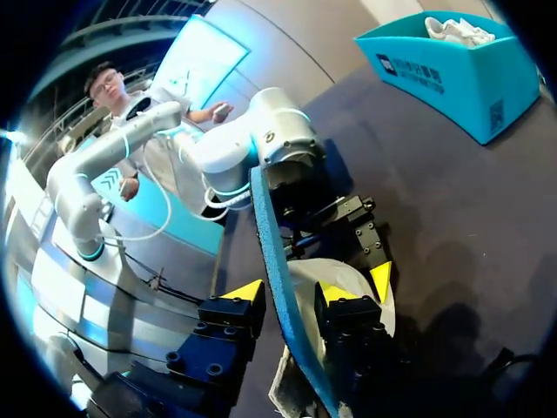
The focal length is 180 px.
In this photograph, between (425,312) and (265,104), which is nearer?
(425,312)

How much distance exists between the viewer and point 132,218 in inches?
63.53

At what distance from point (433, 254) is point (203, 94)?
1785mm

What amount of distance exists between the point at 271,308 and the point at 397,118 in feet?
1.348

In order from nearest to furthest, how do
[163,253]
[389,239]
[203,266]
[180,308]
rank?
[389,239] < [180,308] < [163,253] < [203,266]

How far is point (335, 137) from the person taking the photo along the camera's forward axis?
0.383 m

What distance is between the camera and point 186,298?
106.6 centimetres

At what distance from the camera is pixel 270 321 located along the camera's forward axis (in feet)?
0.867

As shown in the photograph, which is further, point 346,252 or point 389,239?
point 346,252

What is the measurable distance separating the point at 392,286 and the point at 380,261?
5.2cm

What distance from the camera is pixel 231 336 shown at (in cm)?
6.4

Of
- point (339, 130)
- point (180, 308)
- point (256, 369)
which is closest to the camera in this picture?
point (256, 369)

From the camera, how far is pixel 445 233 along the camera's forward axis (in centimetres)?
14.9

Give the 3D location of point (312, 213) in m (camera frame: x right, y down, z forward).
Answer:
(0.022, -0.001, 0.192)

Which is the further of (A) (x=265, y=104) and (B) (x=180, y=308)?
(B) (x=180, y=308)

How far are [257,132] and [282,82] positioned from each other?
155.6 cm

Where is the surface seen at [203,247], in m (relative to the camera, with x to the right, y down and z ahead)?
(-1.230, 0.470, 2.347)

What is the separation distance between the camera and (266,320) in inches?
10.70

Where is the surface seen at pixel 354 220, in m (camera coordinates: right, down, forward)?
(0.062, 0.006, 0.171)

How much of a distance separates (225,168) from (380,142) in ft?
0.887

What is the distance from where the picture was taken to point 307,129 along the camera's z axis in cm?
23.5

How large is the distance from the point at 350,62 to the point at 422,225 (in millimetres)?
1621

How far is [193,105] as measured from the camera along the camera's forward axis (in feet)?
4.256
